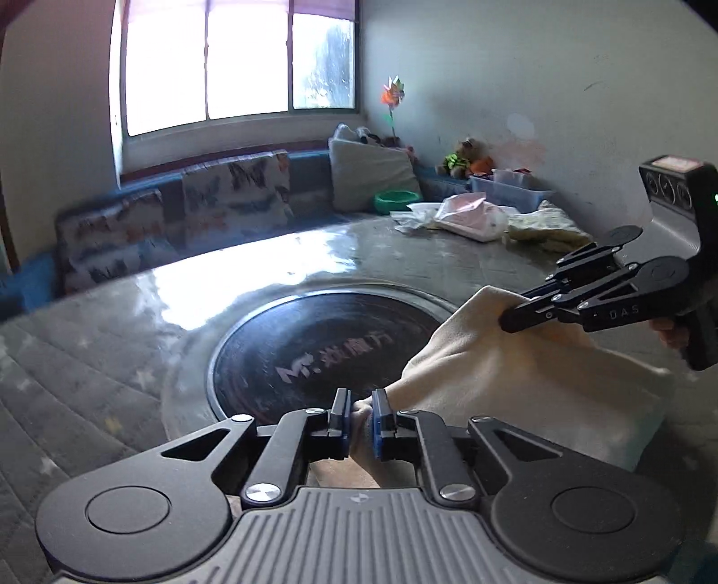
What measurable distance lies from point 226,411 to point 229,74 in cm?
284.5

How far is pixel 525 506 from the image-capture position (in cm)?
5.2

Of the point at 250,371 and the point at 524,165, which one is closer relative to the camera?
the point at 250,371

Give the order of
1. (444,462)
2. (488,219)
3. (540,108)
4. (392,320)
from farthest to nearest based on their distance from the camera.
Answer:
(540,108), (488,219), (392,320), (444,462)

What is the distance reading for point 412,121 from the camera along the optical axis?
2270 millimetres

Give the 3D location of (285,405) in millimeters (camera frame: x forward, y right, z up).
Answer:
(251, -60, -70)

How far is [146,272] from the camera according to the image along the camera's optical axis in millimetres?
470

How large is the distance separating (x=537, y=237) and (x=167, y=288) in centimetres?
62.8

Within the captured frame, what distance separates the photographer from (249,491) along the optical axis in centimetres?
6.0

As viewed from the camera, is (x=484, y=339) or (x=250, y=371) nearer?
(x=484, y=339)

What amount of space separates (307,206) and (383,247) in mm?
1527

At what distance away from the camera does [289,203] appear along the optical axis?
5.958 feet

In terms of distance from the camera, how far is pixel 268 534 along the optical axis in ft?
0.156

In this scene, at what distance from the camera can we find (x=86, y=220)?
3.960 ft

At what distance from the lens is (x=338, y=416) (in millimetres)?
111

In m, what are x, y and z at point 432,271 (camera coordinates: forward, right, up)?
(0.453, 0.099, 0.061)

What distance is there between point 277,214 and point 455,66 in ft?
5.214

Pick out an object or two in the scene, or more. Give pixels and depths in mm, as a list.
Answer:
- worktop [90,351]: 290 mm
- cream cloth [516,387]: 202 mm
